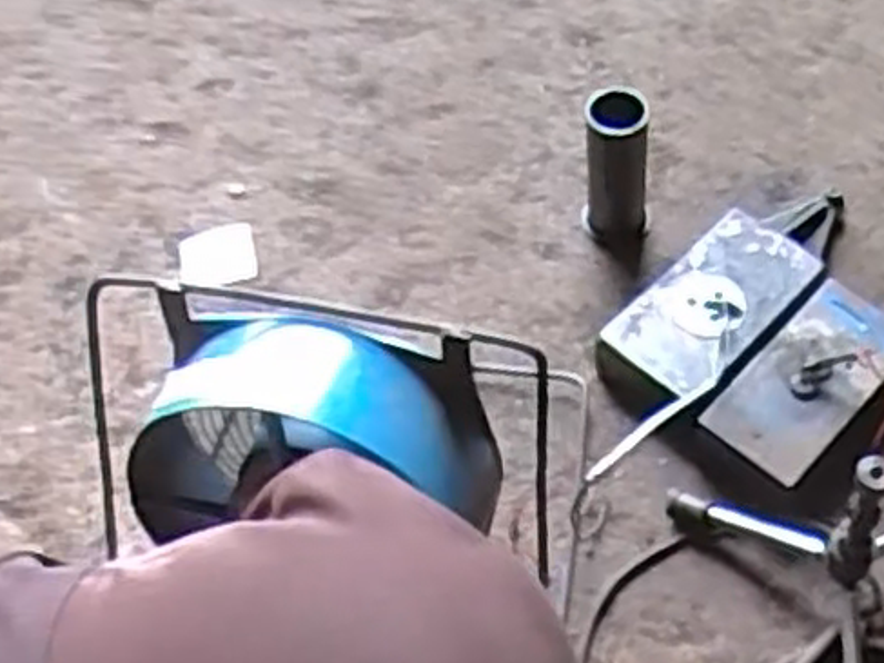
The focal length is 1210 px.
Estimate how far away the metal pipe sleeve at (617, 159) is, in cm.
96.9
